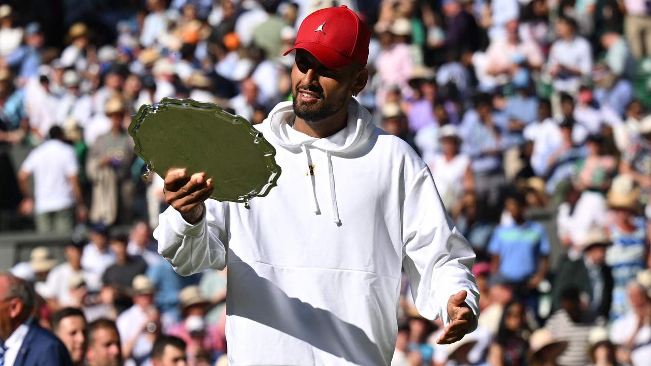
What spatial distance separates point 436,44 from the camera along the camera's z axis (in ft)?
61.4

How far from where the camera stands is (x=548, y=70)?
688 inches

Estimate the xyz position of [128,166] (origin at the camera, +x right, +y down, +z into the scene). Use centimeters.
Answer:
(-238, -20, 1572)

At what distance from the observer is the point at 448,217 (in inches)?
187

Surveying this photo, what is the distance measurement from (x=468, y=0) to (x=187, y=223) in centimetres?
1554

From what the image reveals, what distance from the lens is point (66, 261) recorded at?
49.1ft

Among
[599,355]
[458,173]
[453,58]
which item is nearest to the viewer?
[599,355]

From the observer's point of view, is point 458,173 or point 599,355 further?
point 458,173

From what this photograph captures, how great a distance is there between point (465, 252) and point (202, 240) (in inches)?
38.9

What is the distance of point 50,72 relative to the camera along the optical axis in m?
19.0

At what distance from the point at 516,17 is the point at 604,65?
1465 mm

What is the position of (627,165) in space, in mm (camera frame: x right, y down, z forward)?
(3329, -188, 14336)

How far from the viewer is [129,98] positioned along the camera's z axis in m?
16.6

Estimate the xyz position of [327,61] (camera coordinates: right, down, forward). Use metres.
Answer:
(0.01, -0.43, 4.62)

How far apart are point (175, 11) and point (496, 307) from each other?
11089 mm

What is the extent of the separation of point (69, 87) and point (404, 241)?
46.0 feet

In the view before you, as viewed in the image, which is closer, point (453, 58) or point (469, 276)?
point (469, 276)

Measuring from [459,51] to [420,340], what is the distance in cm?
759

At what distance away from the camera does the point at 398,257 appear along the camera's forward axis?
15.6 ft

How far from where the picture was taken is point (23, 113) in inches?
707

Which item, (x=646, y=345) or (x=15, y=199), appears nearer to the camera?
(x=646, y=345)

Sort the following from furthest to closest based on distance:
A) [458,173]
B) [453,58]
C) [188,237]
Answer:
[453,58]
[458,173]
[188,237]

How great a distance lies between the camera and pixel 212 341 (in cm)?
1128
